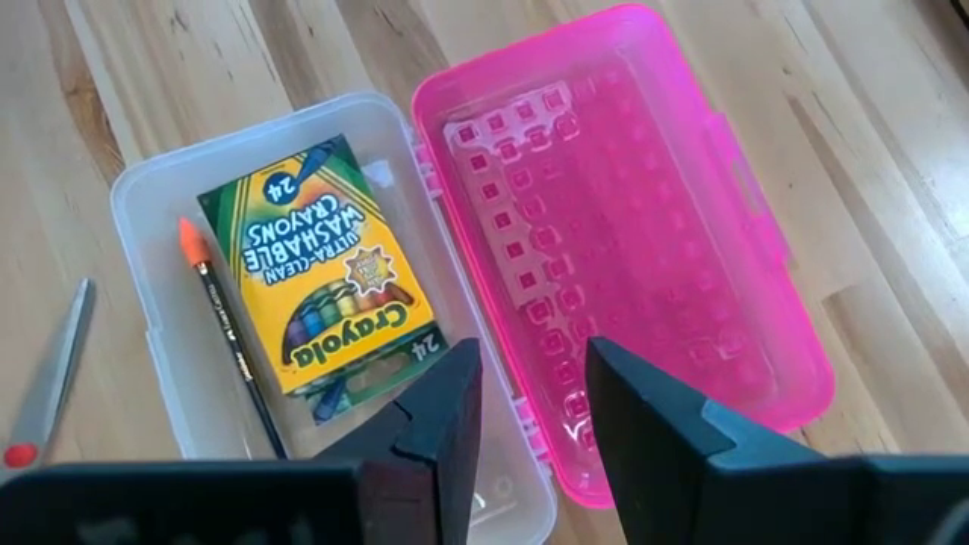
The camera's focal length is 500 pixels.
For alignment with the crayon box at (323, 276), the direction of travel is left.
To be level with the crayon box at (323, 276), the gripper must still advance 10.5cm.
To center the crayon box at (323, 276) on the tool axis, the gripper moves 8.5cm to the left and 2.0cm down.
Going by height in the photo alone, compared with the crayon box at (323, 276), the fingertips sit lower.
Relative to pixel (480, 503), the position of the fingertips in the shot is higher.
